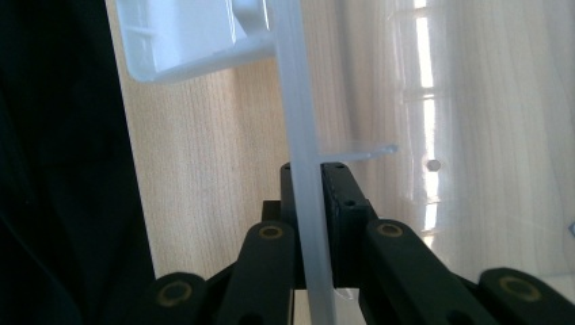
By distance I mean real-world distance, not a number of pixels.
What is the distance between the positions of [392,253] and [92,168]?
20.2cm

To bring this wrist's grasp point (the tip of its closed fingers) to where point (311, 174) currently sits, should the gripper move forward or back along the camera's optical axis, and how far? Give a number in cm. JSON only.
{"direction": "back", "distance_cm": 5.7}

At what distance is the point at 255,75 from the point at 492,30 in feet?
0.406

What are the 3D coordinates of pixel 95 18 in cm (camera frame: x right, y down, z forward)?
(-12.7, -9.7, 19.4)

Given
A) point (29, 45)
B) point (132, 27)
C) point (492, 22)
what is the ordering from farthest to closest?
1. point (29, 45)
2. point (492, 22)
3. point (132, 27)

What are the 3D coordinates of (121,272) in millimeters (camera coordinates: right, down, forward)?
(-126, 84, 224)

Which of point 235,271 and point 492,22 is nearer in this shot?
point 235,271

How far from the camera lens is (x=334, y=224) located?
0.248 ft

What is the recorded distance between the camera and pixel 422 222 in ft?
0.528

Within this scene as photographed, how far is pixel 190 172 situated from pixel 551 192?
19.7 centimetres

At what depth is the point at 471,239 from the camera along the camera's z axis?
16.3cm

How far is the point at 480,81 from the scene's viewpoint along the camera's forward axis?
153 mm

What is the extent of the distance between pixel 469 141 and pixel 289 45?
0.144m

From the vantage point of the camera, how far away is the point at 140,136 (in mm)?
154

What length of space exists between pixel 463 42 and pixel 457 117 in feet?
0.125

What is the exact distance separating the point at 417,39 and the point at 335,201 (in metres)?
0.115

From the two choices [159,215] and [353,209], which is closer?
[353,209]

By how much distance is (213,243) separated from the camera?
0.527ft

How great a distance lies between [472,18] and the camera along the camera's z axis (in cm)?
14.9

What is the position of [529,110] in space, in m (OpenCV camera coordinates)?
(0.129, -0.028, 0.155)

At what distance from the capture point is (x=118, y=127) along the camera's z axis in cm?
20.3

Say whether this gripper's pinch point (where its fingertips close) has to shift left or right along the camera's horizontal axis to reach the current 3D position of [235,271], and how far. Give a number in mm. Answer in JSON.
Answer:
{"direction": "left", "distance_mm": 19}

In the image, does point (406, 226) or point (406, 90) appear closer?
point (406, 226)

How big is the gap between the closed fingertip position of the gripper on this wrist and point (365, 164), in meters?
0.056

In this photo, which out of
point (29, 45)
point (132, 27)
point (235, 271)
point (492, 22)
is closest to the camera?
point (235, 271)

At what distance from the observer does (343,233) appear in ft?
0.246

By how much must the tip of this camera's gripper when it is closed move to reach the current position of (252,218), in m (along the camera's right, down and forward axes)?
(-0.027, 0.022, 0.047)
